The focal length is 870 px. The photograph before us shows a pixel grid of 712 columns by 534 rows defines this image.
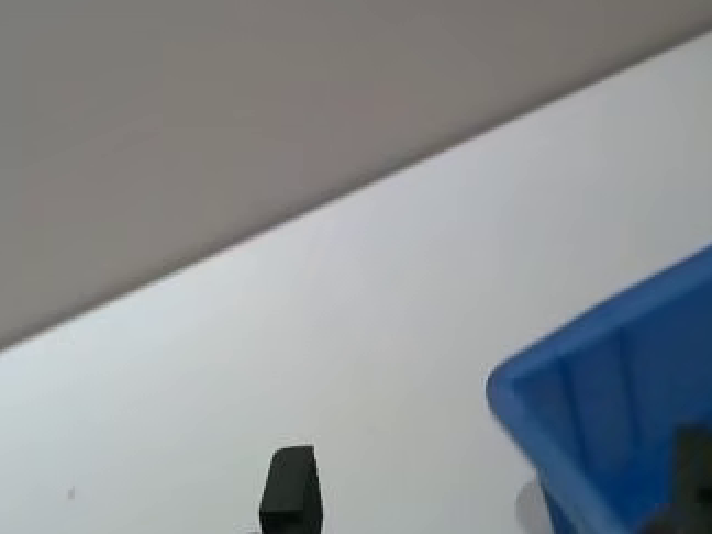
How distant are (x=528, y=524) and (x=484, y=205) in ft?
0.678

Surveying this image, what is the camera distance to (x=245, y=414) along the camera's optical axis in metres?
0.407

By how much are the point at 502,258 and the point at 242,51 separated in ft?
0.578

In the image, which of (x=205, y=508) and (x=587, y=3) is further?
(x=587, y=3)

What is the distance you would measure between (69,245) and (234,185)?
92 millimetres

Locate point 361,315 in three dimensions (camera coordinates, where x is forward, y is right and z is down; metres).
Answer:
(0.440, 0.004, 0.023)

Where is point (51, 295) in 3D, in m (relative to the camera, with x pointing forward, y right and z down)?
(0.489, -0.162, 0.014)

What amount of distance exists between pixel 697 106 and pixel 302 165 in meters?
0.243

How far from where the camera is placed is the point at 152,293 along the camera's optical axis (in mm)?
501

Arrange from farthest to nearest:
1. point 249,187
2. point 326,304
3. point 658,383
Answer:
point 249,187 > point 326,304 > point 658,383

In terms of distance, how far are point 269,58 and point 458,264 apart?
15.2cm

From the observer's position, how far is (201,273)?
19.87 inches

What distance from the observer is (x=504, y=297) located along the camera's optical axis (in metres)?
0.421

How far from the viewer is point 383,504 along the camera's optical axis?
348 millimetres

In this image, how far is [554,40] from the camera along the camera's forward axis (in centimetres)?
53.4

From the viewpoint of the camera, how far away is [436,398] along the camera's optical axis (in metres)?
0.383

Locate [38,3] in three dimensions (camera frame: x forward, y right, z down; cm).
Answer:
(41.3, -14.9, -12.5)

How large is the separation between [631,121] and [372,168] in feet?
0.531

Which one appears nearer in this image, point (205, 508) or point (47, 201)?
point (205, 508)

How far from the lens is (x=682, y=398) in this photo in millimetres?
304

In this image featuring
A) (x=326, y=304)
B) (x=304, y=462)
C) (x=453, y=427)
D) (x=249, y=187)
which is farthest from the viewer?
(x=249, y=187)

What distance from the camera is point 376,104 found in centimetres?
50.8

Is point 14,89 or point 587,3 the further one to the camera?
point 587,3
